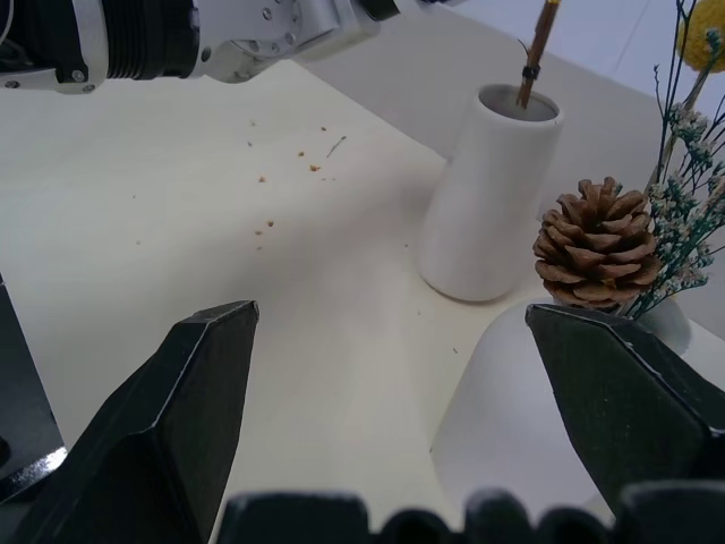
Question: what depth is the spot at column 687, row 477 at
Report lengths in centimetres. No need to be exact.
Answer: About 6 centimeters from the camera.

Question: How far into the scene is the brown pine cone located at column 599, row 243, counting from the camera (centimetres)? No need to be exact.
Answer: About 14 centimeters from the camera.

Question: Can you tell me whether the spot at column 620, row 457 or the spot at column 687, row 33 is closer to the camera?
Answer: The spot at column 620, row 457 sits closer.

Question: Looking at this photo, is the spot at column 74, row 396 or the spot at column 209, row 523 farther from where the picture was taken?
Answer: The spot at column 74, row 396 is the farther one.

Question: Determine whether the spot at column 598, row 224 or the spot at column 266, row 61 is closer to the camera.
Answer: Should be the spot at column 598, row 224.

